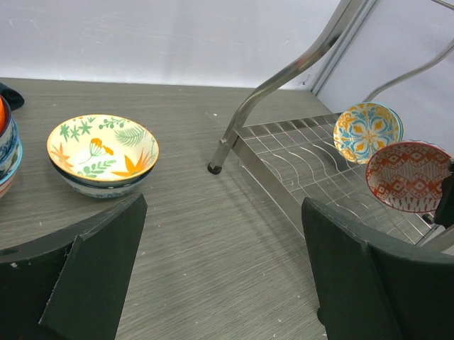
Relative to my fingers, the red patterned bowl near (406, 173) is on my right.
The left/right displacement of the yellow patterned bowl near (104, 150) relative to the tool tip is 164 mm to the left.
The photo places the red patterned bowl near (406, 173) at a depth of 429 mm.
The distance between the lens and the yellow patterned bowl near (104, 150) is 373 mm.
